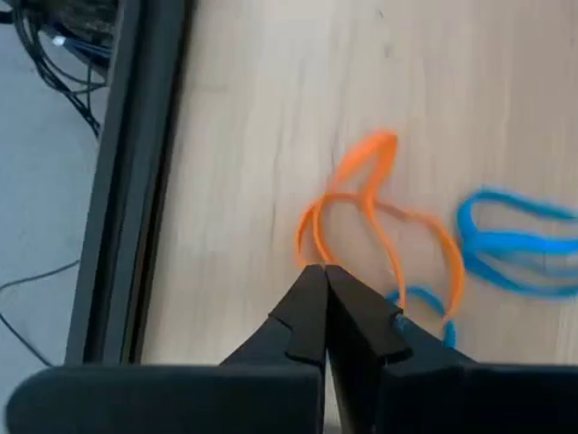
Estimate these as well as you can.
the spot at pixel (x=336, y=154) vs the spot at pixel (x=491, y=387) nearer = spot at pixel (x=491, y=387)
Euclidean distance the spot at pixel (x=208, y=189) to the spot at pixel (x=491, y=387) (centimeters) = 12.6
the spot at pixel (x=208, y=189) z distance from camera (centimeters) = 14.8
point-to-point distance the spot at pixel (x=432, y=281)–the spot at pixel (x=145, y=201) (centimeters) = 10.8
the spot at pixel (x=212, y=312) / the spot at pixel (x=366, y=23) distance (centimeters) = 12.5
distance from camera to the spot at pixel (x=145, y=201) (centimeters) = 13.3
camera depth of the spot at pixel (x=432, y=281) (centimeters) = 14.5
